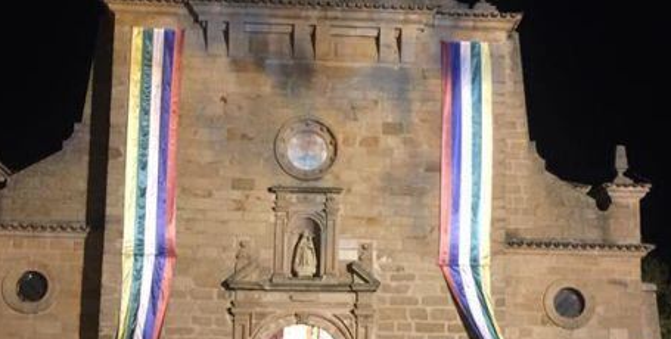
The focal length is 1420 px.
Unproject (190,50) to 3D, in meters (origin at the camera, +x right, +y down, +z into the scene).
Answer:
(-2.84, -2.34, 27.92)

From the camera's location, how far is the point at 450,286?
2713 cm

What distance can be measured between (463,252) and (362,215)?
2074 mm

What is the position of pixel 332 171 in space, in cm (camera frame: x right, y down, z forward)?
(-6, 4, 2765)

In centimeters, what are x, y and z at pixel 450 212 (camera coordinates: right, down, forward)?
(221, 83, 2735)

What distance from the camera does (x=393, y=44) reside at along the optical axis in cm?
2803

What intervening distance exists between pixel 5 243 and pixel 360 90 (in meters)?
7.50

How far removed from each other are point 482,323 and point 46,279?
8406 millimetres

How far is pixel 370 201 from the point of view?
27555mm

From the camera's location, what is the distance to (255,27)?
91.6 feet

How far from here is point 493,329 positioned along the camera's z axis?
26.8 m

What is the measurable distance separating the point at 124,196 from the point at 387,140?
5.20 m

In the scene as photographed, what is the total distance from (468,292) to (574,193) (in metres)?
3.27

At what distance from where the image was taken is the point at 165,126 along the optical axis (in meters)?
27.3

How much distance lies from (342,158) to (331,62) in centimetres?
193

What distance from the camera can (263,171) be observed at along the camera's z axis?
27510 millimetres

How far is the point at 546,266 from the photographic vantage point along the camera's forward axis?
28064 mm

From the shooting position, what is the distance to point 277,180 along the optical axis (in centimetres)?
2752
